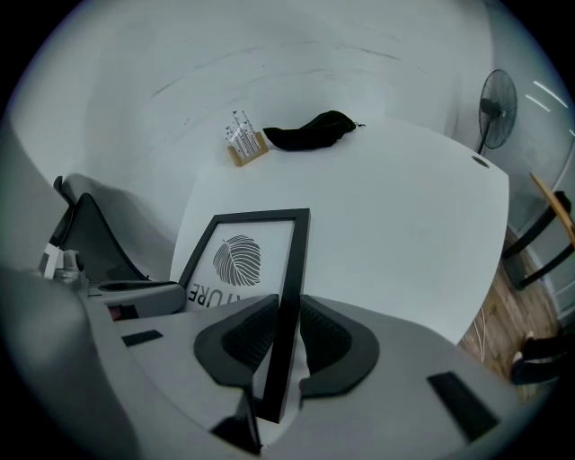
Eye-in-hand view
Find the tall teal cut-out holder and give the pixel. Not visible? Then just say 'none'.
none

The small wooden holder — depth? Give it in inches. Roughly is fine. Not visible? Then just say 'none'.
13 inches

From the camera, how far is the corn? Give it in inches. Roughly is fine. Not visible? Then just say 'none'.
none

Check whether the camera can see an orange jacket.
no

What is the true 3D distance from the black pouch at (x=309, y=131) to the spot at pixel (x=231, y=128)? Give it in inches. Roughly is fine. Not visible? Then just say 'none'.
8 inches

